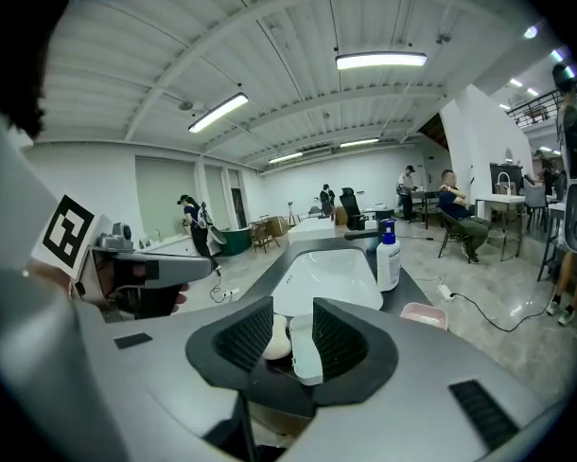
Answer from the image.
Which of pixel column 258, row 186 or pixel column 307, row 285 is the shorter distance from the camera? -> pixel column 307, row 285
how far away is pixel column 239, row 252 from the camera in this shot
Use feet. -> 12.0
Camera distance of pixel column 225, row 160, in feet? -> 13.1
Which one is closer to the lens, pixel column 347, row 172 or pixel column 296, row 97, in this image? -> pixel column 296, row 97
depth from camera for pixel column 410, row 126
Use feet. -> 8.6
Not the pixel distance, the real one: how far is pixel column 225, row 160 from pixel column 296, row 97, in feet? -> 9.4
How far are pixel column 239, row 252 and pixel column 410, row 126 from each other, in feet? -> 18.9
